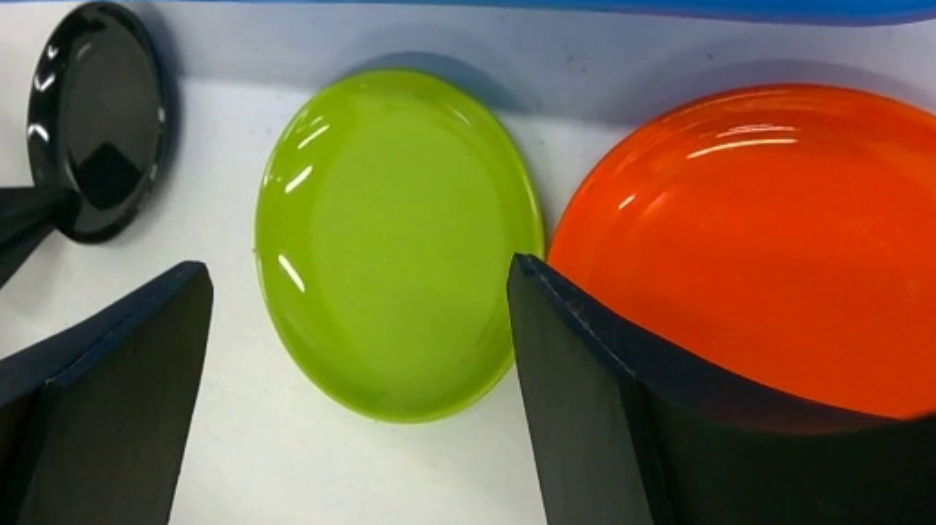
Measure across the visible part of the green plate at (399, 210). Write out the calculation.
True size ≈ 14.9 cm
Edges: (350, 406), (439, 81)
Apparent size = √((439 − 350)² + (406 − 81)²) = 337 px
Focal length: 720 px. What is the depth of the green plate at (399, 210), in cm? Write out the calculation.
Depth = focal length × true size ÷ apparent size = 720 × 14.9 ÷ 337 = 31.8 cm
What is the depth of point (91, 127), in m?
0.461
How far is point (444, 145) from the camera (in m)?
0.299
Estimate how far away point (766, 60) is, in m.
0.234
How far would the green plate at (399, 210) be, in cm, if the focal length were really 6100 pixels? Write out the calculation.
Depth = focal length × true size ÷ apparent size = 6100 × 14.9 ÷ 337 = 269.7 cm
